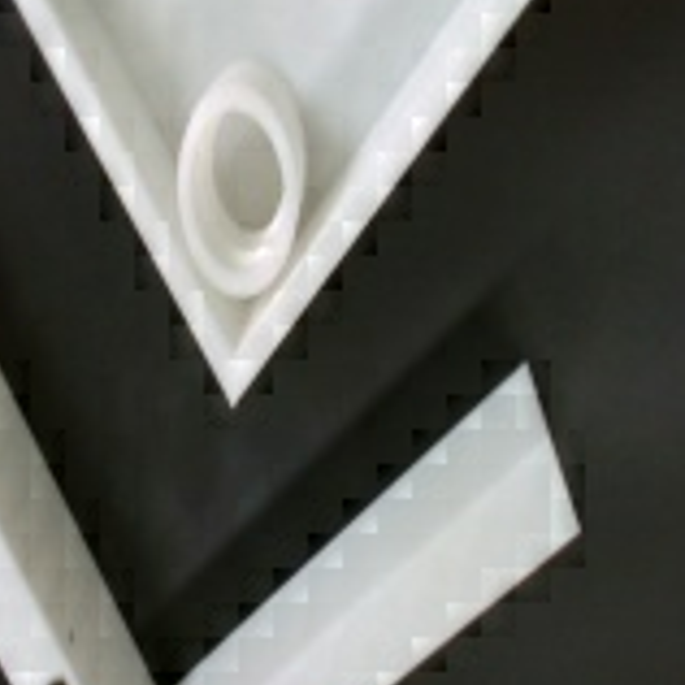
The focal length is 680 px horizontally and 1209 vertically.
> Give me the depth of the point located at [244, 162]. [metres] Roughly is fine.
0.21 m from the camera.
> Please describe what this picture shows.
The picture shows pale, angular pieces against a dark background, one of which is a tray-like shape with a white ring resting in its pointed corner.
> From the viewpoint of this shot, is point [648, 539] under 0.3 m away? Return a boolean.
true
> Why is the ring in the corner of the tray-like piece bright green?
The ring is not green; it is white.
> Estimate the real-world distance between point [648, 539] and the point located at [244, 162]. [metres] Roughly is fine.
About 0.15 m apart.
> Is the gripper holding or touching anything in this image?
No object is visibly being held or touched by a gripper.
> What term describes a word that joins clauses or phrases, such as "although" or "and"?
A conjunction.
